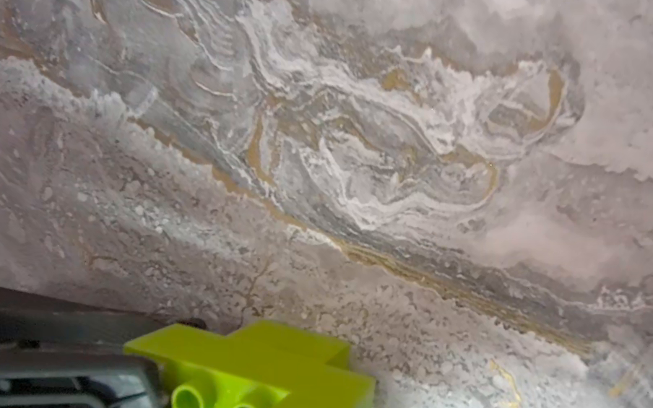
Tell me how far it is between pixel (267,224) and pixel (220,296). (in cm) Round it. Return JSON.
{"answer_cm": 3}
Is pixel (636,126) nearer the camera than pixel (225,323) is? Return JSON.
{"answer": true}
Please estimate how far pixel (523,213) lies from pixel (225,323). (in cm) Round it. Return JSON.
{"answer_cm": 11}
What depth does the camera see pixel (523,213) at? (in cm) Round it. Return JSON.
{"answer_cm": 13}
